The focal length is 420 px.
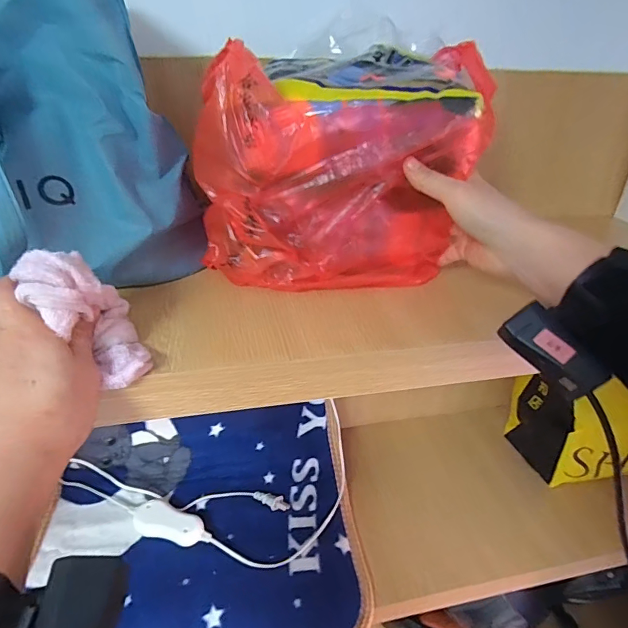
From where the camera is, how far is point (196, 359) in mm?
307

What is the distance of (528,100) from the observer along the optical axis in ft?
1.98

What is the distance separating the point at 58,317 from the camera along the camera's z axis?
26.1 centimetres

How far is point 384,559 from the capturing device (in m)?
0.56

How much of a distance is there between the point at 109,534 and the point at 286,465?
0.25m

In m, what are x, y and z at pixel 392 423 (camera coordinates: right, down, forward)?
(0.143, 0.200, 0.773)

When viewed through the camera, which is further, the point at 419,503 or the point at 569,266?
the point at 419,503

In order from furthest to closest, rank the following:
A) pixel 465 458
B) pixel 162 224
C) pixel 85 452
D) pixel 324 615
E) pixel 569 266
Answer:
1. pixel 465 458
2. pixel 85 452
3. pixel 324 615
4. pixel 162 224
5. pixel 569 266

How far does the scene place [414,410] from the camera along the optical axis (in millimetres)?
786

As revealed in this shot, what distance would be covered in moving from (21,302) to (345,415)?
1.877 feet

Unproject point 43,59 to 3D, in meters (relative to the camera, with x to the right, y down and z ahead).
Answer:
(-0.212, -0.200, 0.333)

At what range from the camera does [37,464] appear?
0.22 m

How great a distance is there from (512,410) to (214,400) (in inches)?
26.05

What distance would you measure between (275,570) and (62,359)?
0.41 meters

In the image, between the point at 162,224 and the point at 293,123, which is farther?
the point at 162,224

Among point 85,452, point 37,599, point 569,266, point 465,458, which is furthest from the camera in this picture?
point 465,458

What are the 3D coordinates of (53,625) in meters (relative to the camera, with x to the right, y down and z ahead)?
(-0.111, 0.133, 0.180)

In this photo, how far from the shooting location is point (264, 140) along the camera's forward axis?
0.33 metres

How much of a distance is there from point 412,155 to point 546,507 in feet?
1.90

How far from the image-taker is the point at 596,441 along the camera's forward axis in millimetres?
635

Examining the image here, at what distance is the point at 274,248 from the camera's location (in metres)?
0.37

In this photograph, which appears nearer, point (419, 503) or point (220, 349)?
point (220, 349)

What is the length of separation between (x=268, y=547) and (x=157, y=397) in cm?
34.9
